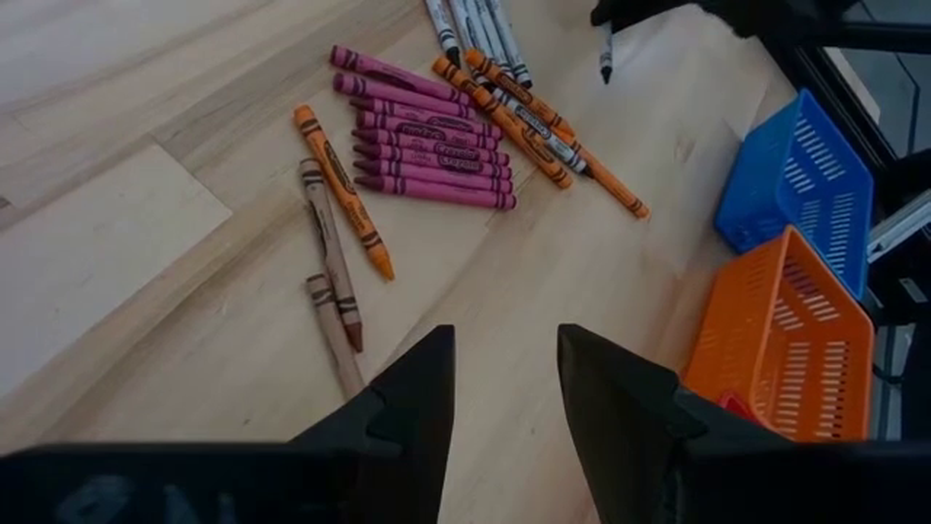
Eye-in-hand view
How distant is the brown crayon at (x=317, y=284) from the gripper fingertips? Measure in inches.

Approximately 4.9 inches

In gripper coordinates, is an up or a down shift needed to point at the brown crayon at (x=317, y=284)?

Down

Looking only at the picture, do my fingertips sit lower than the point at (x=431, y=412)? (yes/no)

No

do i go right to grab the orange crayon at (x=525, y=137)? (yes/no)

Yes

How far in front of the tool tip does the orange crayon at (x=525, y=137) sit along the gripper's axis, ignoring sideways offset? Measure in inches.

Approximately 7.9 inches

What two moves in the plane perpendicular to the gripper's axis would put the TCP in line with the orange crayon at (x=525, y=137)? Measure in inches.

Right 0.9 inches / up 1.2 inches

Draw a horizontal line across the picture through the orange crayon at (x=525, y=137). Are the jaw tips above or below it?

Below

